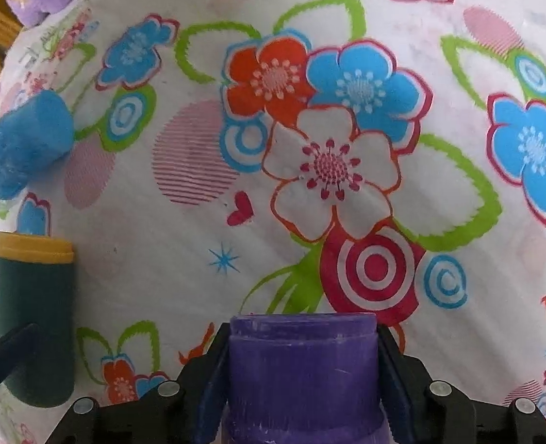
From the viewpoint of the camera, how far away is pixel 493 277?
0.401 ft

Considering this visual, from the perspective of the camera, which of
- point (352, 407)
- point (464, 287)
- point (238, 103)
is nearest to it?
point (352, 407)

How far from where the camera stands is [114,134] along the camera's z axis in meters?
0.18

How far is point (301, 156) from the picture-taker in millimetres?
151

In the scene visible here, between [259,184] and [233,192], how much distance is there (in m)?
0.01

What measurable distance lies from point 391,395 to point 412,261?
75mm

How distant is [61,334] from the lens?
0.14 metres

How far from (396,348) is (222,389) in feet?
0.20

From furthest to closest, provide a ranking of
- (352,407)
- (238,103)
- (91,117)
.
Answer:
(91,117)
(238,103)
(352,407)

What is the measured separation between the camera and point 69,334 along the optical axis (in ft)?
0.51

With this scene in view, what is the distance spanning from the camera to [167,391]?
0.07 meters

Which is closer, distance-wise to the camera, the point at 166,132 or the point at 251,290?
the point at 251,290

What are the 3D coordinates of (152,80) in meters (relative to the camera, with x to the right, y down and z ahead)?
(-0.086, -0.101, 0.182)

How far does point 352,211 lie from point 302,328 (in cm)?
7.6

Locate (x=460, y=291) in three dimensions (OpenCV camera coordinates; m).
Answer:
(0.094, 0.033, 0.125)

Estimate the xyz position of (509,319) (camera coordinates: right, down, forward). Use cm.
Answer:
(12.6, 4.9, 11.6)

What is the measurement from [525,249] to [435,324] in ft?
0.23

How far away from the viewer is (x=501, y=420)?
51 mm

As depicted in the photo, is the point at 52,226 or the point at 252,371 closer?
the point at 252,371

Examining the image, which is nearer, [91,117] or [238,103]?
[238,103]

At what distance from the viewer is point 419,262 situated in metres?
0.13

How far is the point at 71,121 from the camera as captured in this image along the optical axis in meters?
0.19

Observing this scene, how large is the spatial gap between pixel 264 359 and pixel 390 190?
0.10 meters
